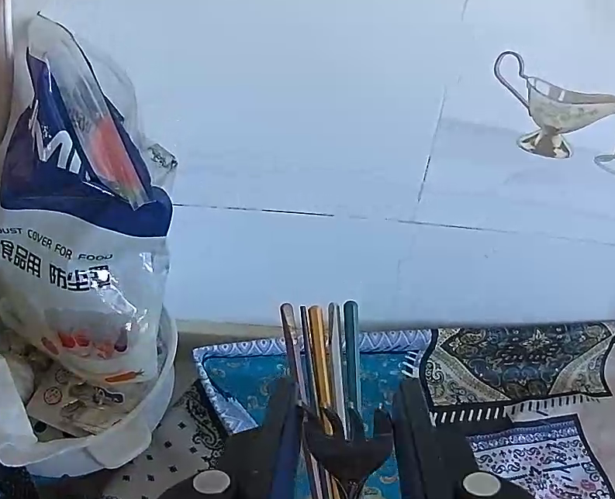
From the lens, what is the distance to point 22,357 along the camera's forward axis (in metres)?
0.338

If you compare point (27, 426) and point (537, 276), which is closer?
point (27, 426)

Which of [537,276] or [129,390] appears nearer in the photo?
[129,390]

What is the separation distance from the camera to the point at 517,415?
43.8 cm

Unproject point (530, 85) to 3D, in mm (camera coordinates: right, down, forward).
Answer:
(171, -131, 328)

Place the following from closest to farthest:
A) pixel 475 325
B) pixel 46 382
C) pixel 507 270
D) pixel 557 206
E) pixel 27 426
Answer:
pixel 27 426 < pixel 46 382 < pixel 557 206 < pixel 507 270 < pixel 475 325

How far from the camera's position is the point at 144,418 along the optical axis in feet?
0.997

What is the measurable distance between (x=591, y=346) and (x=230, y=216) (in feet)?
1.396

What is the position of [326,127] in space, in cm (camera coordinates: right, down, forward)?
(1.3, -9.2, 35.0)

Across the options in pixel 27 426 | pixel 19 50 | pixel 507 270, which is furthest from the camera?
pixel 507 270

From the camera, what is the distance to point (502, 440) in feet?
1.356

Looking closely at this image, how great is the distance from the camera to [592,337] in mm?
468

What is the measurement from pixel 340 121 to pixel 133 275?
18.4 cm

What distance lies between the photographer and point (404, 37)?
0.310 m

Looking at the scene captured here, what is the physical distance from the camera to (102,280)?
278mm

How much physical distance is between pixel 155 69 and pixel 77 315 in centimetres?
18.0

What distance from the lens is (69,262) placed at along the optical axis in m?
0.264

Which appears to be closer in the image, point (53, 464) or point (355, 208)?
point (53, 464)

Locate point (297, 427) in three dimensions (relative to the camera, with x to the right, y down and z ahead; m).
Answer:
(-0.003, 0.044, 0.112)

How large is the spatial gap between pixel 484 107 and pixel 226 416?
32.2 cm

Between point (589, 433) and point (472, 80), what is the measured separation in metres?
0.384

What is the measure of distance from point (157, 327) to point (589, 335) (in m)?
0.449

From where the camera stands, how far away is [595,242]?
1.354ft
